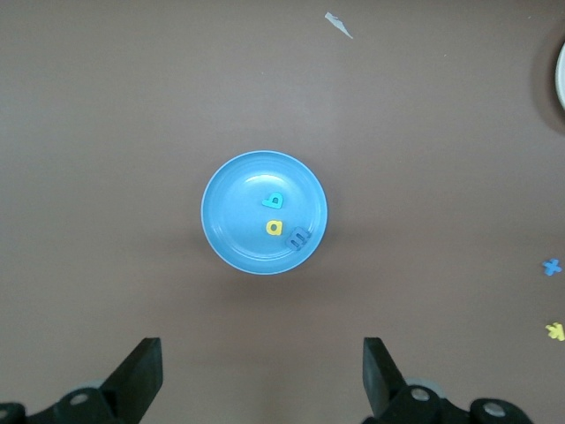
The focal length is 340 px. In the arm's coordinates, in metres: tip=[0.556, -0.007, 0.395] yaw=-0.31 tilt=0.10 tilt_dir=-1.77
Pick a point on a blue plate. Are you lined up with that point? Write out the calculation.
Blue plate: at (263, 212)
Spot straight below the gripper: (276, 209)
Offset right in the image ~ -0.021 m
Offset up in the image ~ -0.005 m
Image right, in the arm's axes = (cos(yaw), sin(yaw)) = (cos(-0.31), sin(-0.31)) = (0.952, -0.305)
Image up, in the arm's axes = (-sin(yaw), cos(yaw)) = (0.305, 0.952)
Move = offset right * image right + offset up * image up = -0.021 * (0.952, -0.305) + (-0.005) * (0.305, 0.952) = (-0.022, 0.002) m
Target = tip + move = (0.556, -0.007) + (-0.022, 0.002) = (0.534, -0.005) m
Length of the move = sqrt((-0.022)**2 + 0.002**2) = 0.022 m
Lined up (within 0.02 m)? 0.022 >= 0.02, so no
